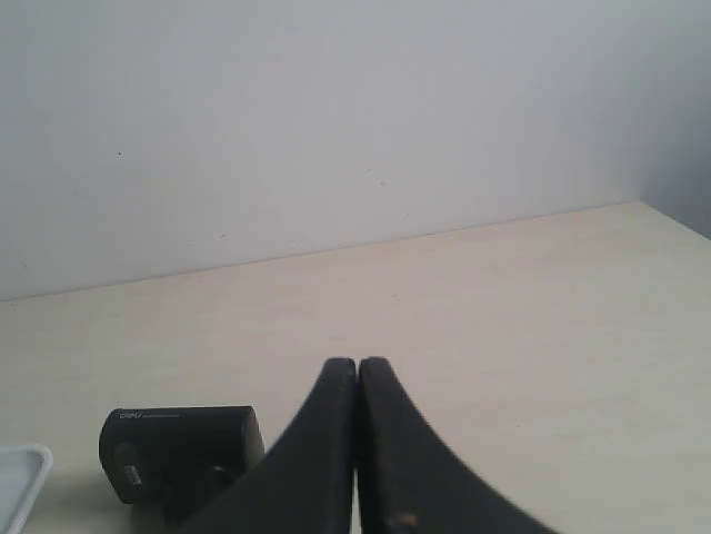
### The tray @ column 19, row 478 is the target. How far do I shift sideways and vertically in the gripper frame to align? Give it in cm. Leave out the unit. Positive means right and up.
(-24.7, -23.1)

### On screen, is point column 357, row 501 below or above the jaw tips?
below

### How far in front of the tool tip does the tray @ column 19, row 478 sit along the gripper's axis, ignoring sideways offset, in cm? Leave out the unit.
22.5

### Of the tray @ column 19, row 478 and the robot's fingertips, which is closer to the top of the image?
the robot's fingertips

